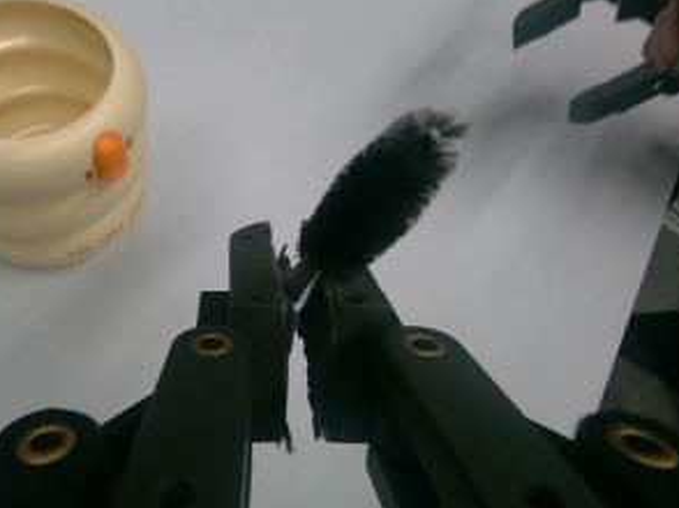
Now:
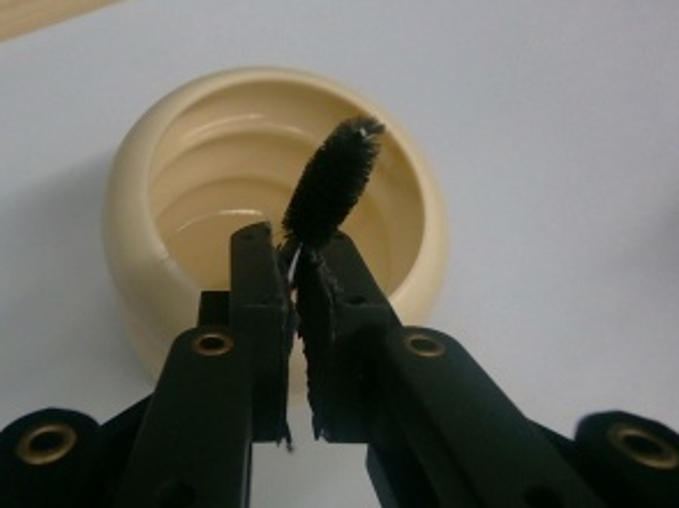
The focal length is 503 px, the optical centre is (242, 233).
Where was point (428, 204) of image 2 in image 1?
[117, 60]
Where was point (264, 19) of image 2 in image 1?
out of view
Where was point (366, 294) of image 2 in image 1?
on the gripper
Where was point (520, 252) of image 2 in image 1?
[278, 125]
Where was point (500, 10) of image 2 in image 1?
out of view
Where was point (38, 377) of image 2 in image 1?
out of view
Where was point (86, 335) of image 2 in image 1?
out of view
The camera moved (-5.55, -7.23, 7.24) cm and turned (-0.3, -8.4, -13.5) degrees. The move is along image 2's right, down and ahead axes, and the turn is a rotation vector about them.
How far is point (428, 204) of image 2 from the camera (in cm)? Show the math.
Same point in image 1: (117, 60)
Lens distortion: small
With the camera's turn undone = (117, 60) rotated by (0.3, 8.4, 13.5) degrees = (235, 45)
Disparity in x = 235 - 428 = -193 px
Pixels from centre = 235 - 242 = -7 px
Depth = (focal length * move right - pixels from centre * move ahead) / disparity = (503 * (-5.55) - (-7) * 7.24) / (-193) = (-2791.65 - (-50.68)) / (-193) = -2740.97 / (-193) = 14.2 cm
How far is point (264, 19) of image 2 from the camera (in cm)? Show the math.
Same point in image 1: out of view, so can't triangulate
Depth by eye: about 30.5 cm
